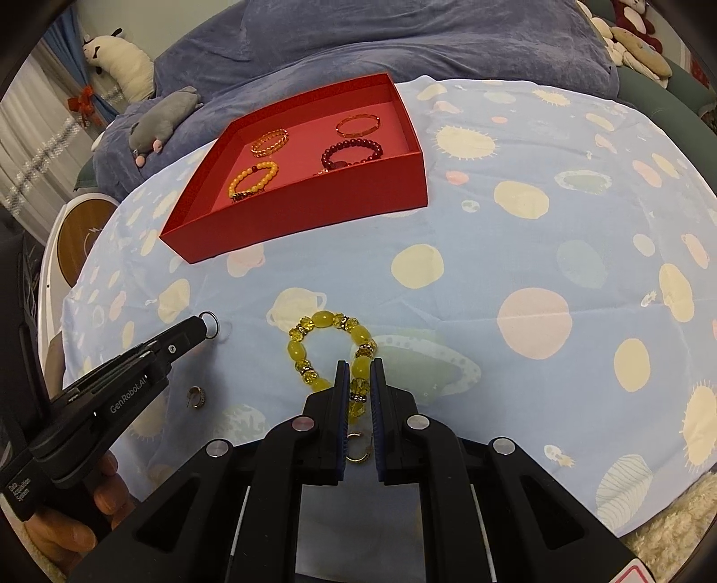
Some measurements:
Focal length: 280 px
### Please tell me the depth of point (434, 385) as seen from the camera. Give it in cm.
14.1

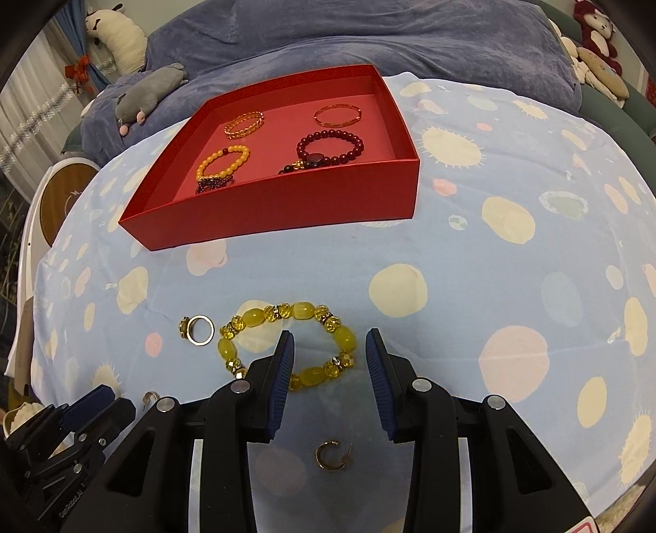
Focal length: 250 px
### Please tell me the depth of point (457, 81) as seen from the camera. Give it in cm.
56.2

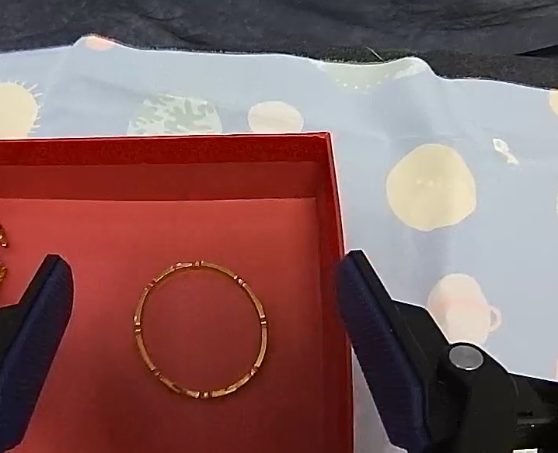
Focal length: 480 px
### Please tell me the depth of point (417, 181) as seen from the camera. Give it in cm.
23.0

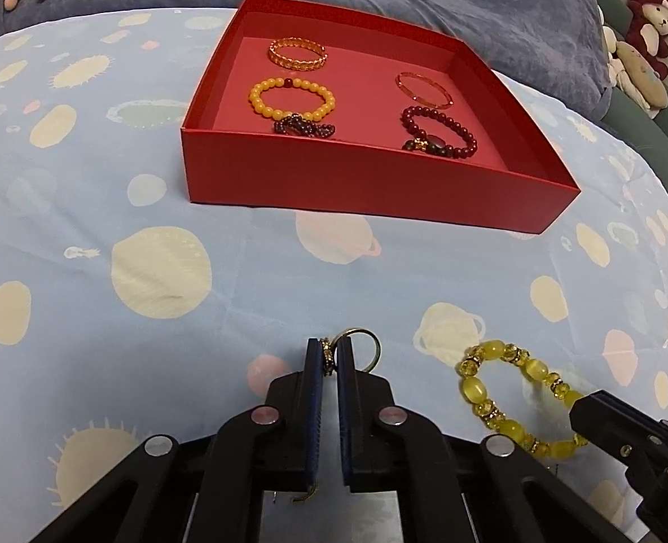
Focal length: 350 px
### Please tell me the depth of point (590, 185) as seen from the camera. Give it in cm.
30.1

